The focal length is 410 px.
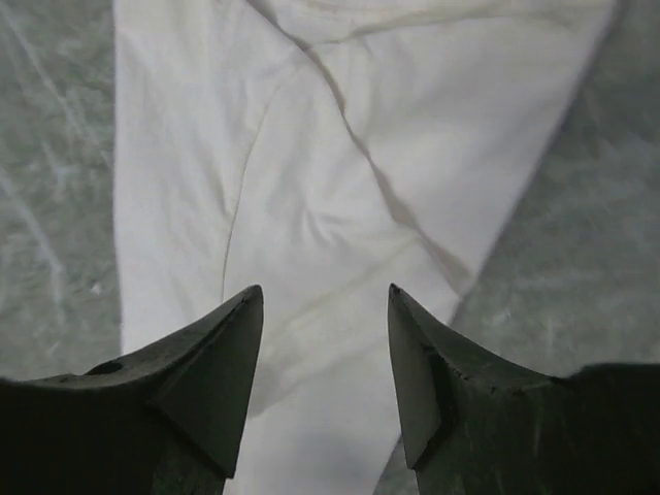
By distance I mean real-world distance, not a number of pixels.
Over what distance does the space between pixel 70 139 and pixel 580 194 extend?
0.317m

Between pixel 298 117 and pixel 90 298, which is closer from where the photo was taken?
pixel 298 117

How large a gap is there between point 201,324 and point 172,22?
0.195 m

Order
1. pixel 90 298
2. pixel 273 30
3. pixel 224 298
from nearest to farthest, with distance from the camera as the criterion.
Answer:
pixel 273 30 < pixel 224 298 < pixel 90 298

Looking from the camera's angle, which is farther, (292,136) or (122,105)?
(122,105)

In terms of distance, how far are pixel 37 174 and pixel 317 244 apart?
0.223m

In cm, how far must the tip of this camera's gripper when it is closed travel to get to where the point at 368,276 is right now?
10.2

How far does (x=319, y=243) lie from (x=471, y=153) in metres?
0.102

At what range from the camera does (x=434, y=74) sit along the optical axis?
0.195m

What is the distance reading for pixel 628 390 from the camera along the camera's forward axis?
3.2cm

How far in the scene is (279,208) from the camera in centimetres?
24.8

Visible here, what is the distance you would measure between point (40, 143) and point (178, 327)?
16.5cm

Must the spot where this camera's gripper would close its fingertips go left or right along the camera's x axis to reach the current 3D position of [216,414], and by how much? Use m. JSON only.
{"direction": "left", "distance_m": 0.023}

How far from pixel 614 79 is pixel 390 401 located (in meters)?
0.227

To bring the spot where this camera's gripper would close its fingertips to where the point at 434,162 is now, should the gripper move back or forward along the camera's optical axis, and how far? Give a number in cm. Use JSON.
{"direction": "forward", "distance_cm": 6.1}

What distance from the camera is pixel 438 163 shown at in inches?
8.28

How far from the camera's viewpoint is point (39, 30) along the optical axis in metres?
0.251

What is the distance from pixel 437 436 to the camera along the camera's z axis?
0.237 feet

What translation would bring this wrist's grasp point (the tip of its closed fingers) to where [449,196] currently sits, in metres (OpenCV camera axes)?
(0.064, -0.045, 0.066)

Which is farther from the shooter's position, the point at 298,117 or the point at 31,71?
the point at 31,71

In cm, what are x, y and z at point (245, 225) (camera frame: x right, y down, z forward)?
(-5.9, -1.3, 26.1)

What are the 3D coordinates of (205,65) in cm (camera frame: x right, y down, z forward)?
(-7.5, -10.1, 22.7)

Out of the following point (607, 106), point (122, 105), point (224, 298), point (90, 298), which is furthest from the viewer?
point (90, 298)

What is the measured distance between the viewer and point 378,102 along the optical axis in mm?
207

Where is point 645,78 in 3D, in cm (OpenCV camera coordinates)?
(13.1, -7.1, 17.1)

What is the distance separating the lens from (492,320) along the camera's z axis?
23.5 cm

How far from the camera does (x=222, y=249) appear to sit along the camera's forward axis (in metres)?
0.274
